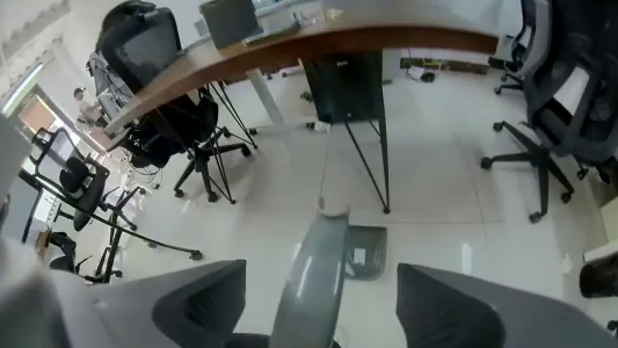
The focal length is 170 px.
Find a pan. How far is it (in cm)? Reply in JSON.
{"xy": [362, 252], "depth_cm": 69.3}
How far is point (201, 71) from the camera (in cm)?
21.4
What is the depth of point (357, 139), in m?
1.062
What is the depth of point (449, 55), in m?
1.231
